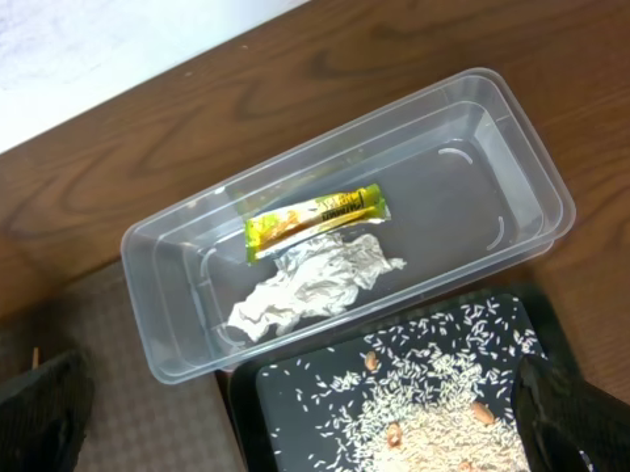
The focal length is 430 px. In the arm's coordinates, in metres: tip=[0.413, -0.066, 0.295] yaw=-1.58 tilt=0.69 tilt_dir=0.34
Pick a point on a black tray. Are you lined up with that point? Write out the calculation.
Black tray: pixel (524, 300)
Where the gripper would land if it went straight down: (391, 342)
Gap right in the image ≈ 0.111 m
Gap up in the image ≈ 0.035 m
Image right, in the arm's axes = (cos(yaw), sin(yaw)) = (cos(-1.58), sin(-1.58)) = (-0.009, -1.000)
Image up, in the arm's axes = (-sin(yaw), cos(yaw)) = (1.000, -0.009)
Move = gap right × image right + gap up × image up = 0.111 × (-0.009, -1.000) + 0.035 × (1.000, -0.009) = (0.034, -0.111) m
Goal = tip + move = (0.413, -0.066) + (0.034, -0.111) = (0.447, -0.177) m
Distance to move = √(0.034² + (-0.111)²) = 0.116 m
Lined up (within 0.02 m)? 0.116 ≥ 0.02, so no
